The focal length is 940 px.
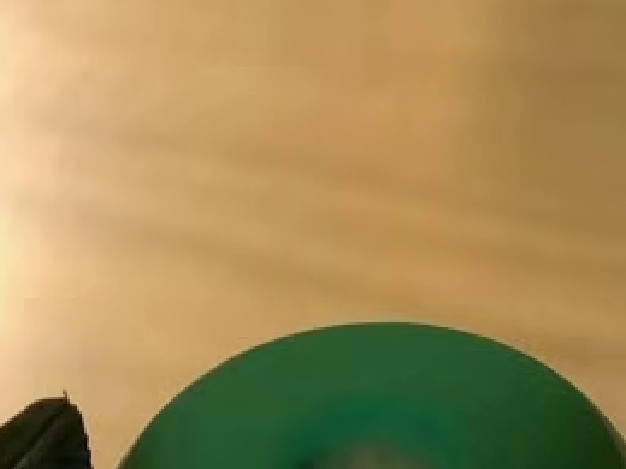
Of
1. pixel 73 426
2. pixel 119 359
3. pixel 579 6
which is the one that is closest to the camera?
pixel 73 426

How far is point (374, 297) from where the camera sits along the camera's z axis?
216 mm

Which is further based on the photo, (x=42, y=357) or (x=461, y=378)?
(x=42, y=357)

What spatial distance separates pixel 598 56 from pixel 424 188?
0.157 ft

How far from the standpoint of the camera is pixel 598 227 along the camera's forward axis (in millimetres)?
209

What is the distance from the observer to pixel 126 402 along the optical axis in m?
0.225

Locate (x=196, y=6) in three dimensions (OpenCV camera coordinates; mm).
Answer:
(-25, -49, 197)

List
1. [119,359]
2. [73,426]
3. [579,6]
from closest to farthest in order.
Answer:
[73,426] < [579,6] < [119,359]

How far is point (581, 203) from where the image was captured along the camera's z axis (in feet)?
0.682

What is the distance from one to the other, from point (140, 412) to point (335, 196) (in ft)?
0.225

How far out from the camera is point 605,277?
213mm

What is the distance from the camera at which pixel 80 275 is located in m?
0.216

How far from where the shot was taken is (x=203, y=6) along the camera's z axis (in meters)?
0.197

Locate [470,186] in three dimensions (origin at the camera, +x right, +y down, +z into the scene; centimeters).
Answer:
(3.5, -1.1, 20.7)

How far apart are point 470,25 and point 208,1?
0.056 meters

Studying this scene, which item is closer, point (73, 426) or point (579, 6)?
point (73, 426)

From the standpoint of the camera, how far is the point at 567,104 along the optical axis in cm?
20.1

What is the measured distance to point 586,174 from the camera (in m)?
0.206

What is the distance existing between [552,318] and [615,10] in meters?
0.072

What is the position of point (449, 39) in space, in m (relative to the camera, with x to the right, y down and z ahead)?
(0.029, -0.042, 0.197)

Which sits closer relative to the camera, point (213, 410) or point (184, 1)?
point (213, 410)

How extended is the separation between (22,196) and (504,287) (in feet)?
0.359
